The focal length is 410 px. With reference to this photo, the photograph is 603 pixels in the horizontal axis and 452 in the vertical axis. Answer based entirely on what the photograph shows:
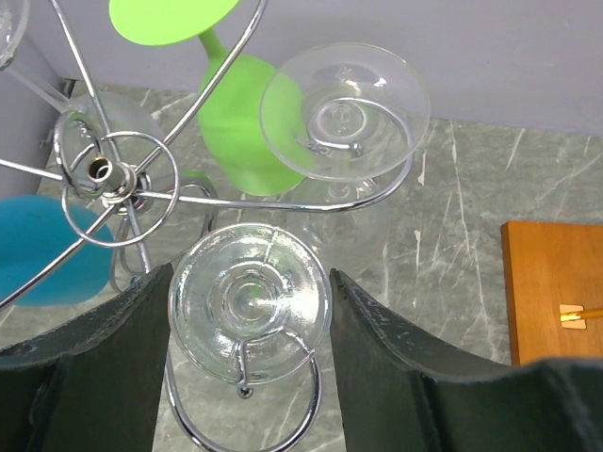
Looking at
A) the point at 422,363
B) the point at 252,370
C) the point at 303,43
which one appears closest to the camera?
the point at 422,363

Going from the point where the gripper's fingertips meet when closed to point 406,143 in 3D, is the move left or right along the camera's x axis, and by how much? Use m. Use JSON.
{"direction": "right", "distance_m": 0.058}

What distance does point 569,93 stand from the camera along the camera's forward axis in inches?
19.20

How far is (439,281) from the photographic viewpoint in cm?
49.1

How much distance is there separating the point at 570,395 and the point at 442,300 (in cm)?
47.6

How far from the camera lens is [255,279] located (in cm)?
15.4

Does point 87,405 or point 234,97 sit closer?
point 87,405

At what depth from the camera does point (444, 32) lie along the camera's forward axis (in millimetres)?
429

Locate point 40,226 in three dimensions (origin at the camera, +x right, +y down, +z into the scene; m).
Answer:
(-0.159, 0.000, 0.235)

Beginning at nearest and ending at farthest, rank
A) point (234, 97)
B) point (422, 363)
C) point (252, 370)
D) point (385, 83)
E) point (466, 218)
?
point (422, 363), point (252, 370), point (385, 83), point (234, 97), point (466, 218)

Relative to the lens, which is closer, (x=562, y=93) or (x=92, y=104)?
(x=92, y=104)

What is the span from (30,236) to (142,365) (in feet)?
0.59

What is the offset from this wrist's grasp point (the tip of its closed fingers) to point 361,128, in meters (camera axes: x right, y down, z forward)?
(0.041, -0.058, 0.019)

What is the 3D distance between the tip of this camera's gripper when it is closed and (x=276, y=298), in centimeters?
1.3

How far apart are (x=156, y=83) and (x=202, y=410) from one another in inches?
17.18

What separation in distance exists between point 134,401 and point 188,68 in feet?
1.68

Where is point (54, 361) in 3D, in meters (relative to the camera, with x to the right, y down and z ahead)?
(-0.040, 0.022, 0.062)

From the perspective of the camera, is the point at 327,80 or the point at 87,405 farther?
the point at 327,80

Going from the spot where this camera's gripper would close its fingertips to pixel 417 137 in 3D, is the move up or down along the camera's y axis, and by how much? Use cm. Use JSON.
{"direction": "up", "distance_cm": 5.3}

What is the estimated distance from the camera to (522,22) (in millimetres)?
406

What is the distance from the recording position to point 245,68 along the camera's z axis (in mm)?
254

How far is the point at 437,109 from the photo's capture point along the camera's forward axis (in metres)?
0.54

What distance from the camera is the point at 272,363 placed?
0.487 feet

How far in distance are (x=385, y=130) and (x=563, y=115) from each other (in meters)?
0.47

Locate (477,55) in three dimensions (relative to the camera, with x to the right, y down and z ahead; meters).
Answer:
(0.188, -0.184, 0.450)

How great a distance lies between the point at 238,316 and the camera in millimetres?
151

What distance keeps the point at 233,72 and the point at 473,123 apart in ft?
1.33
